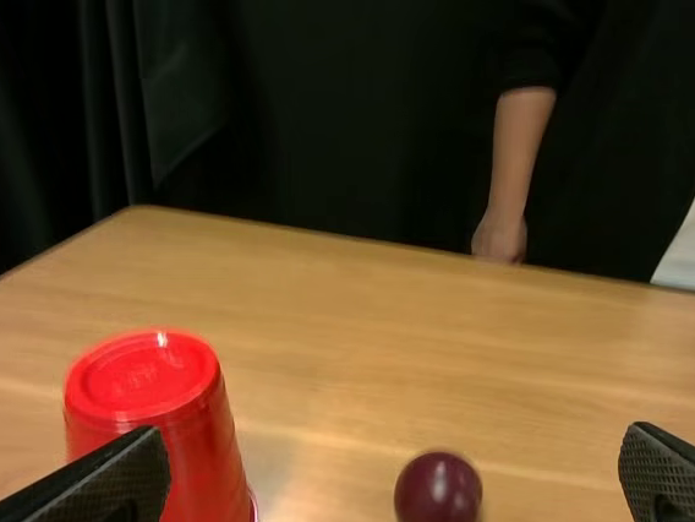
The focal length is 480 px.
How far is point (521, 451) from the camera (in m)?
0.35
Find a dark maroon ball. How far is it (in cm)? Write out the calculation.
Location: (438, 493)
Edges: (394, 500), (481, 500)
Size in the image = 481 - 394 = 87 px
Actual size: about 4.8 cm
Distance from the camera = focal length * actual size / size in the image = 480 * 4.8 / 87 = 26.5 cm
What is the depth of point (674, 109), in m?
0.57
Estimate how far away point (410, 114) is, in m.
0.62
